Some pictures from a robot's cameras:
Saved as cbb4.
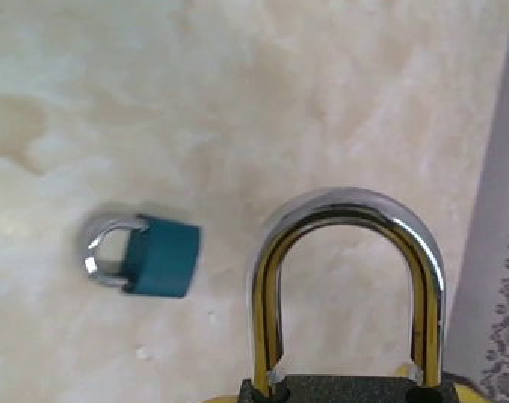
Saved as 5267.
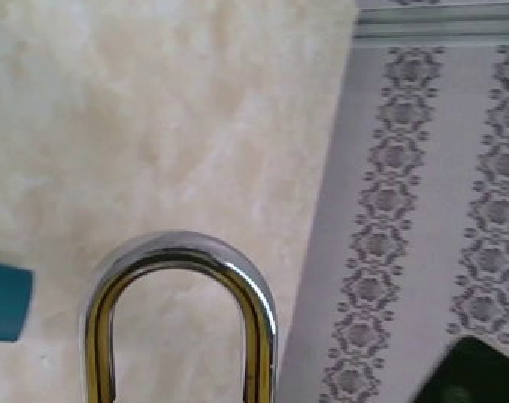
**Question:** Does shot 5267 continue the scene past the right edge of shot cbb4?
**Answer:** yes

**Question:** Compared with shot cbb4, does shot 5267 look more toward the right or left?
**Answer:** right

